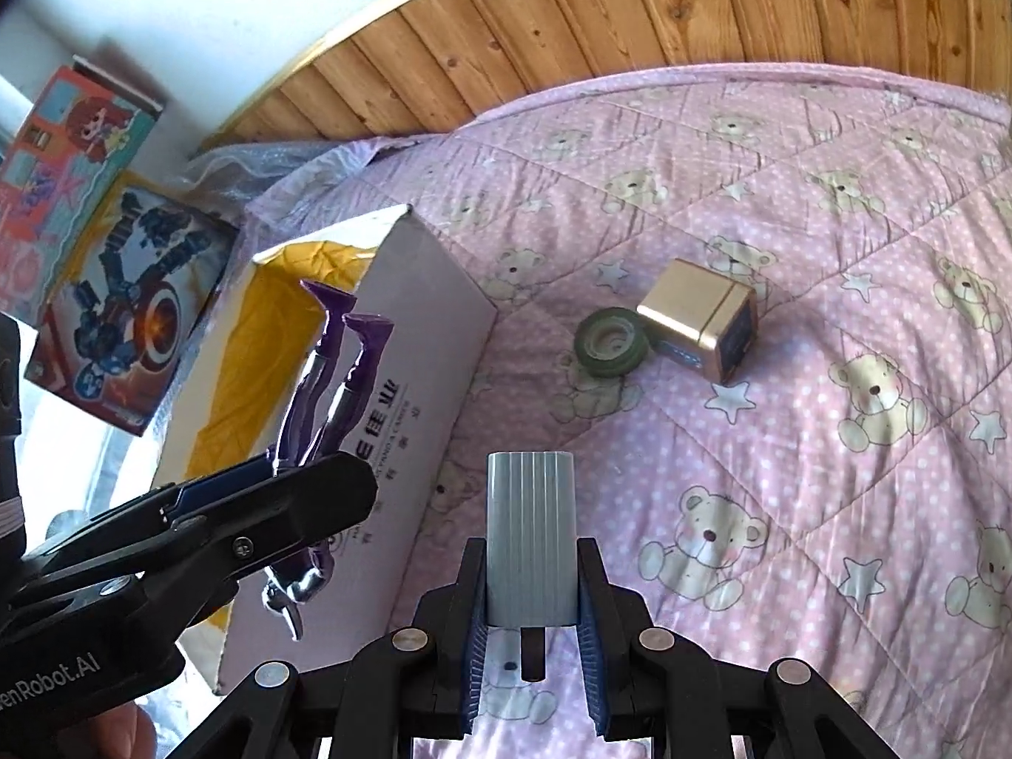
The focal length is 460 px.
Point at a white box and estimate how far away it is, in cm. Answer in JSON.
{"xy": [414, 282], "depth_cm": 26.0}
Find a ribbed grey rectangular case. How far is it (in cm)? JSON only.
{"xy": [530, 486], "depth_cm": 10.8}
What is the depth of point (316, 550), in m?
0.119
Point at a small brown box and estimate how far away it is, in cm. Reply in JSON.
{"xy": [702, 316], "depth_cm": 21.7}
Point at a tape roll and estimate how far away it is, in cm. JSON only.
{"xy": [612, 345], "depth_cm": 28.7}
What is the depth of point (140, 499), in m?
0.114
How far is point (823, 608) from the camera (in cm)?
17.5
